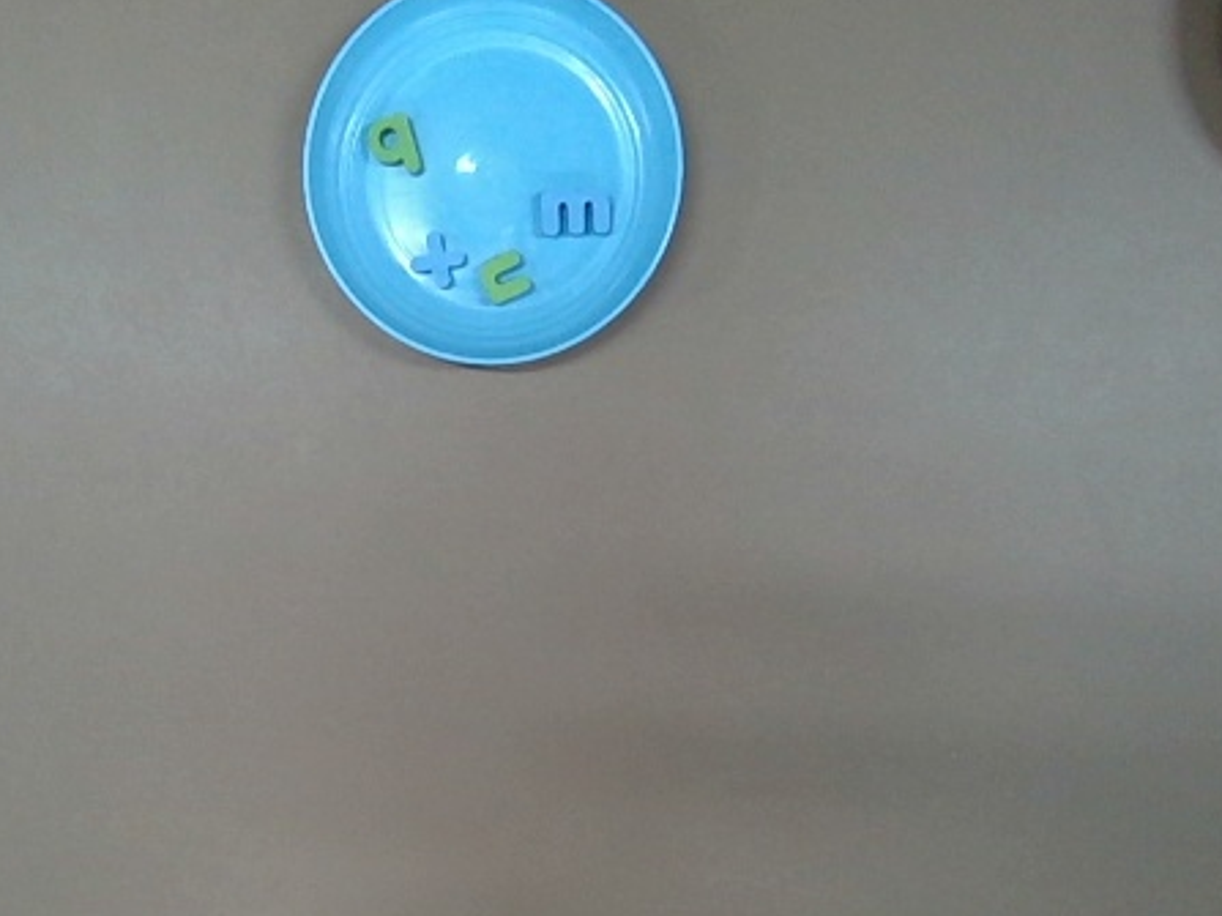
Input: How much is the width of the blue plate? A rough figure will do.
Output: 199 mm wide.
Input: How far back from the lens is the blue plate? A rough figure will do.
Output: Approximately 571 mm.
